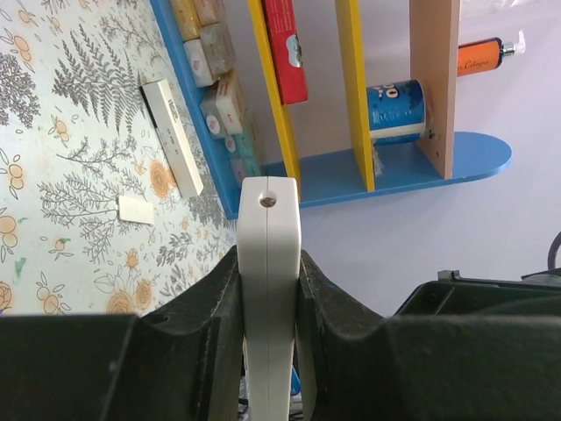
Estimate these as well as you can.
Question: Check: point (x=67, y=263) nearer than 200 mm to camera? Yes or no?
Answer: No

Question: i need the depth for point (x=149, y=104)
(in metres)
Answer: About 0.409 m

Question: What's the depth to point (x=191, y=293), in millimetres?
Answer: About 93 mm

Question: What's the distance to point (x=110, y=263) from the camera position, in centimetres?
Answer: About 29.9 cm

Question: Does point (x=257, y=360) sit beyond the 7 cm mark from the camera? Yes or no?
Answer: Yes

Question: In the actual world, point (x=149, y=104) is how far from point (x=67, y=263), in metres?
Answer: About 0.228 m

